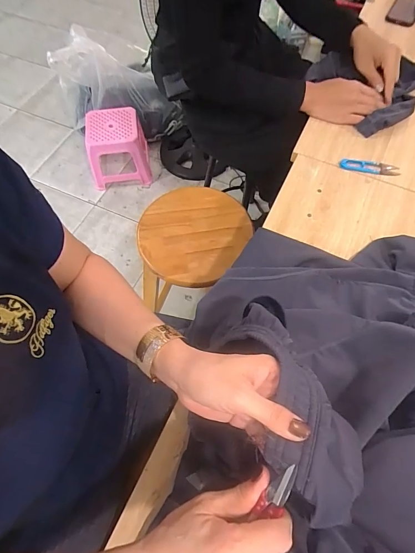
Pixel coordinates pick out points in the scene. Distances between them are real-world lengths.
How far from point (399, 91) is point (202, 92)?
0.462 meters

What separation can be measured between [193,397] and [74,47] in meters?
1.581

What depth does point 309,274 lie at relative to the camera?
0.557 meters

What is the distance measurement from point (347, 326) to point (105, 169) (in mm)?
1549

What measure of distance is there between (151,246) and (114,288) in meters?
0.437

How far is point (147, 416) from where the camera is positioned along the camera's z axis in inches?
19.62

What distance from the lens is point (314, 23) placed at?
2.619 feet

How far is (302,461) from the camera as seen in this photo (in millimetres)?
247

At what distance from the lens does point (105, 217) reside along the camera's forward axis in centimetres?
156.2

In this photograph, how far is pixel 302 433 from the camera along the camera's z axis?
0.250 meters

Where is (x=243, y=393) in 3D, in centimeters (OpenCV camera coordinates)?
(2.8, 9.1, 25.9)

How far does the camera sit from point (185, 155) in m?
1.674

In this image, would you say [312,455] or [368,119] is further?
[368,119]

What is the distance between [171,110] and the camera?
1.638m

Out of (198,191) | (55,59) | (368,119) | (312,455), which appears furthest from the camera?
(55,59)

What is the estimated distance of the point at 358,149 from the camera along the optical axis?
71.4 centimetres

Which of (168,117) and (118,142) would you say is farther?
(168,117)

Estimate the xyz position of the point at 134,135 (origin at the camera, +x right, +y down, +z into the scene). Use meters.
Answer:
(-0.311, -0.602, 1.426)

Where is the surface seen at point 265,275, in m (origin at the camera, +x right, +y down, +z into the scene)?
(0.096, -0.002, 0.551)

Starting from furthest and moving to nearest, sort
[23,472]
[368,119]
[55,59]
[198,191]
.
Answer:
[55,59]
[198,191]
[368,119]
[23,472]

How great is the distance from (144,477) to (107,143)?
132.7cm

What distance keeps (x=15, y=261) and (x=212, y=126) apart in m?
0.750

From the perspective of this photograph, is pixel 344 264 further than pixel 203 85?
No
